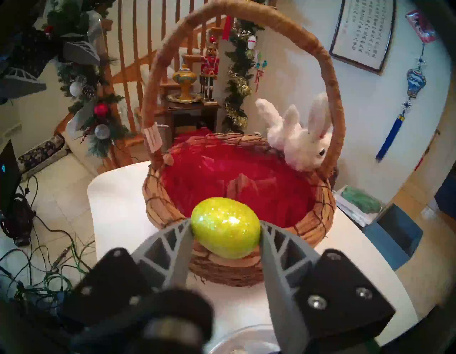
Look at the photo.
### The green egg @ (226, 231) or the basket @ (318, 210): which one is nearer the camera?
Closer: the green egg

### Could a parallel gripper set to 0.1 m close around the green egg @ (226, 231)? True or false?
True

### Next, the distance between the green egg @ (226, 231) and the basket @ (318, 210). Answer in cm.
~13.9 cm

